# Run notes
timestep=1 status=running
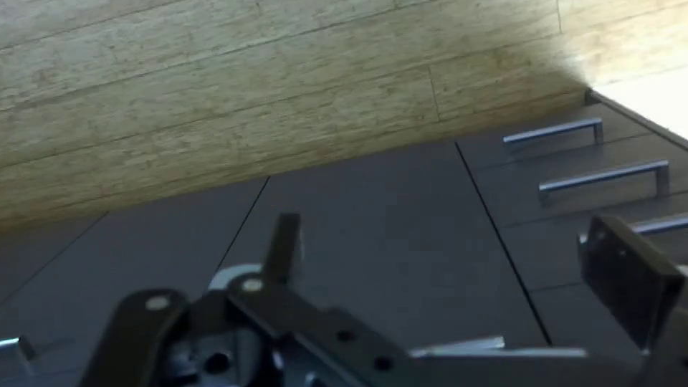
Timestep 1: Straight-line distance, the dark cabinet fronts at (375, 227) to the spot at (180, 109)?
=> Approx. 656 millimeters
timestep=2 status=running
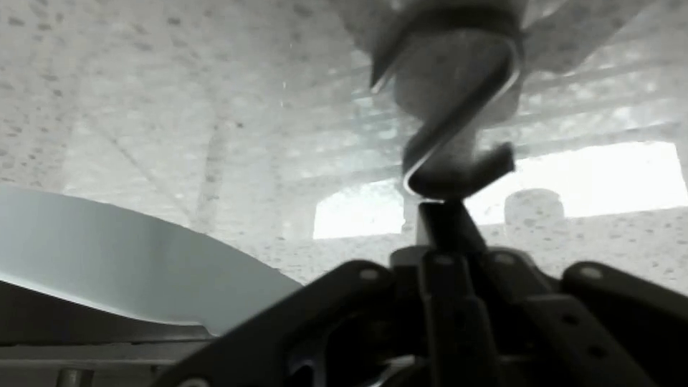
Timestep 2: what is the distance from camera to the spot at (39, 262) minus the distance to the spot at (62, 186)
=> Approx. 293 millimeters
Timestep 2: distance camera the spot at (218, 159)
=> Approx. 153 millimeters
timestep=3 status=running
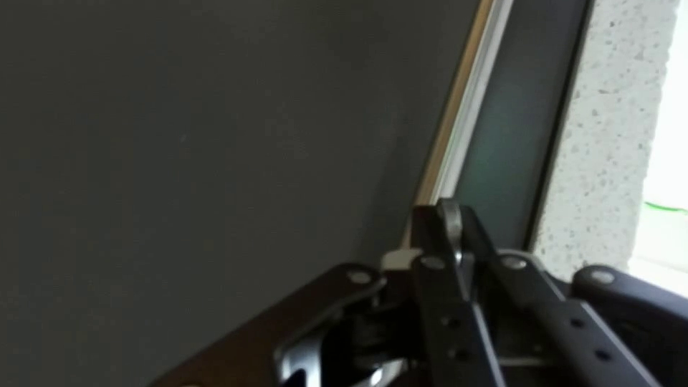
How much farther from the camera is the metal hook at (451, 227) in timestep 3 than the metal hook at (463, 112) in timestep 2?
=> 30 millimeters
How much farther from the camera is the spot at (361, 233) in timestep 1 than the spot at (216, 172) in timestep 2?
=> 628 millimeters
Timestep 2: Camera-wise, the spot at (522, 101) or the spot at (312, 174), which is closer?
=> The spot at (522, 101)
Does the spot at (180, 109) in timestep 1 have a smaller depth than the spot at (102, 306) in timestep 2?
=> Nope
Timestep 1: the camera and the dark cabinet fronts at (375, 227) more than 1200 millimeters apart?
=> Nope
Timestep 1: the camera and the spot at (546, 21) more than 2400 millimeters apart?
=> Nope
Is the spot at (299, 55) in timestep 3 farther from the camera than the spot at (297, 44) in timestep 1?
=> Nope
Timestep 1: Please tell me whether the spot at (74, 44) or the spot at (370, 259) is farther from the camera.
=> The spot at (74, 44)
